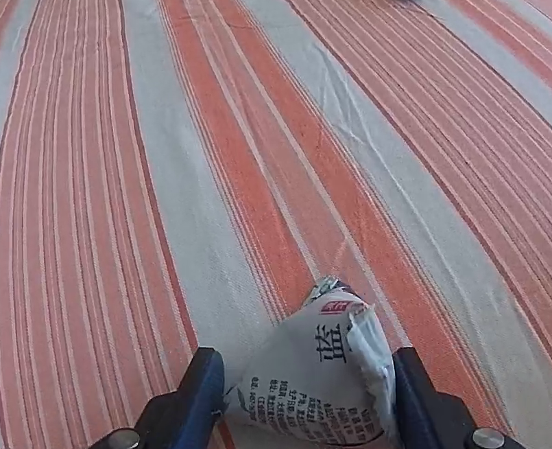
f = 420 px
camera depth of the striped cloth seen at 230,122 (meters) = 0.186
less depth (the triangular grey-white packet seen at 316,383 vs the point at 389,33) = triangular grey-white packet seen at 316,383
the point at 299,395 range from camera (meters) = 0.101
camera range to the point at 350,110 (meters) = 0.186
lens-to-point at 215,261 distance (meters) = 0.146
the point at 504,338 depth (from camera) (meters) = 0.122
the point at 92,214 z distance from camera (meters) = 0.164
